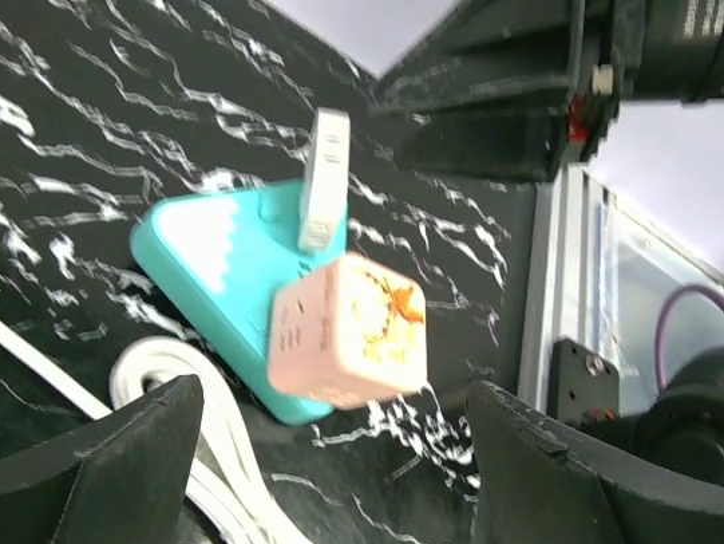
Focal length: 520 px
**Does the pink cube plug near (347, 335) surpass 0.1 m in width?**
nope

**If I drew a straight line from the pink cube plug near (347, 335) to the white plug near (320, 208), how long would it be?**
0.072 m

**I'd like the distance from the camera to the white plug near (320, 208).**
0.255 m

